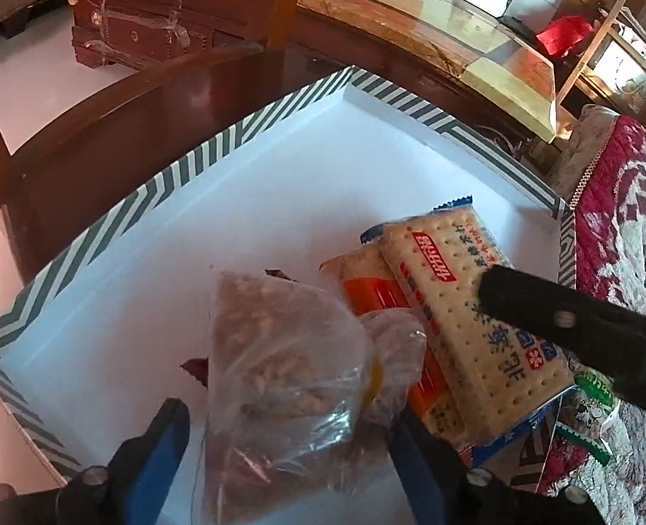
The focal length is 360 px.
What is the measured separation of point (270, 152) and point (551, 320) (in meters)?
0.19

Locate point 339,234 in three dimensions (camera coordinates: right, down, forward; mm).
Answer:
(10, -16, 207)

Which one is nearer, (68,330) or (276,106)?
(68,330)

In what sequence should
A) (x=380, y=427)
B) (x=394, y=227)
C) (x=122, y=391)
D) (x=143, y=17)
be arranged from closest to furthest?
1. (x=380, y=427)
2. (x=122, y=391)
3. (x=394, y=227)
4. (x=143, y=17)

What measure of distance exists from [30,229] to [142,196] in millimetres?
93

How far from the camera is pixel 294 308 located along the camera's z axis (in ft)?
0.36

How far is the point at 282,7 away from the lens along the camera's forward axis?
31.0cm

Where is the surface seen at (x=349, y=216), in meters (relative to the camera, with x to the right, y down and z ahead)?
(0.016, -0.028, 0.218)

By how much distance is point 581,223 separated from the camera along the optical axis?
358 mm

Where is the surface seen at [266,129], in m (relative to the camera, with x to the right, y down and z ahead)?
(-0.035, -0.087, 0.221)

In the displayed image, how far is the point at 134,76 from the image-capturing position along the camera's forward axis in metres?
0.27

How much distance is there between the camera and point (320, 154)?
244mm

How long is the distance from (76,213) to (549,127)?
0.58 meters

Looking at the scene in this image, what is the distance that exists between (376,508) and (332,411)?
73mm

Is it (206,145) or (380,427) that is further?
(206,145)

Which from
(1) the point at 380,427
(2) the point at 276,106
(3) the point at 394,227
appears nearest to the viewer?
(1) the point at 380,427

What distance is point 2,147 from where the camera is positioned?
15.7 centimetres

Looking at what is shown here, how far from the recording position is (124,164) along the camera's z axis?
20.8 centimetres

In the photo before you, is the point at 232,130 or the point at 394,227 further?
the point at 232,130

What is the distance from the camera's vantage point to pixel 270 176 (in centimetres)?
22.0

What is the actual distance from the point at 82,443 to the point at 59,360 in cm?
4.0

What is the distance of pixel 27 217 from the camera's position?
0.17 m

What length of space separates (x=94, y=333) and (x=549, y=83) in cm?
93.9
